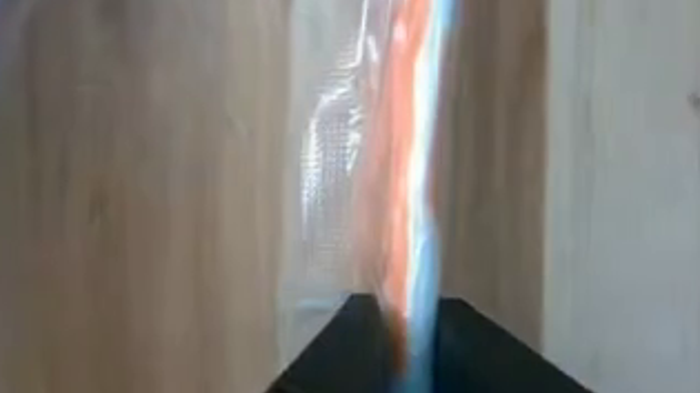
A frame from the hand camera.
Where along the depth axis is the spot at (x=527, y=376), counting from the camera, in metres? 0.078
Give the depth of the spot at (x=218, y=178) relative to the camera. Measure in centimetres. 9.1
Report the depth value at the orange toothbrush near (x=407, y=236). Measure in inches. 3.9
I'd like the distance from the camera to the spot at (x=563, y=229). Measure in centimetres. 10.5
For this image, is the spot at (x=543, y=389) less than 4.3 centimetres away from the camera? No.
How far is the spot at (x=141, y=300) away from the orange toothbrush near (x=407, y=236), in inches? 1.4
